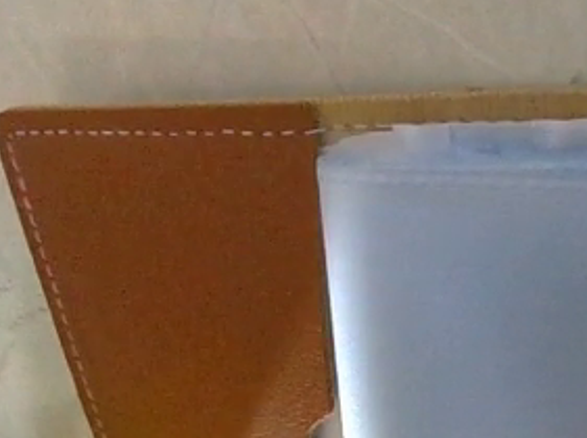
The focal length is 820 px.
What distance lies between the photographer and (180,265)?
0.121 m

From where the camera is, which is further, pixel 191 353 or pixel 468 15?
pixel 191 353

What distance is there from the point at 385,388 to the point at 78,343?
0.063 metres

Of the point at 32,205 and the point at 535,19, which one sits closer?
the point at 535,19

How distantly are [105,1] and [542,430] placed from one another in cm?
9.0

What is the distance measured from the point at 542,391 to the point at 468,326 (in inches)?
0.44

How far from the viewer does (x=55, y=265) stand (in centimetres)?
13.9

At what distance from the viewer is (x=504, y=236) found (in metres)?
0.089

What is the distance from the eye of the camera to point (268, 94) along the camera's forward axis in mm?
116

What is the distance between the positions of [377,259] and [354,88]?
23 mm

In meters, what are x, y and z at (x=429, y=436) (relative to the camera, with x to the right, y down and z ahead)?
(0.017, 0.027, 0.099)

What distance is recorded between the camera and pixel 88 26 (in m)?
0.136

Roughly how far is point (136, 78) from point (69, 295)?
0.121ft

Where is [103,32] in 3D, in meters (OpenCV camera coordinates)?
(-0.029, -0.029, 0.134)

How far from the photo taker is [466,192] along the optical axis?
9.0 centimetres

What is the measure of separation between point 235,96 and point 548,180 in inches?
2.01

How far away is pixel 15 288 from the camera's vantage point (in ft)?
0.557

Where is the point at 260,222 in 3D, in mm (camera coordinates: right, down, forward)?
(-4, 1, 110)

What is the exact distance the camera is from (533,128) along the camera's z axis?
0.089 meters

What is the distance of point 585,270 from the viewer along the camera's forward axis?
8.5 centimetres

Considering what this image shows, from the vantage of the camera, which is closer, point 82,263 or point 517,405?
point 517,405
